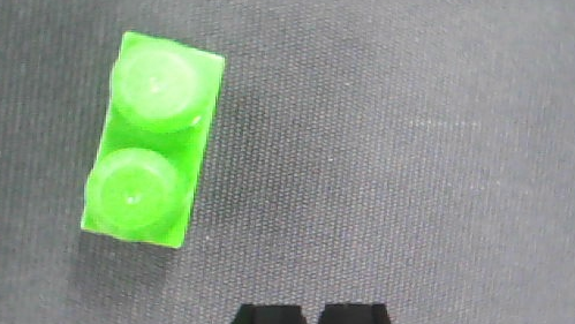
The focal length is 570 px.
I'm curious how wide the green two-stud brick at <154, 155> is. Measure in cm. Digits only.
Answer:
3.1
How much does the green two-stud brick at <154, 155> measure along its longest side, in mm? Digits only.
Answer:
61
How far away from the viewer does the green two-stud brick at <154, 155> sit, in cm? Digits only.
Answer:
17.3
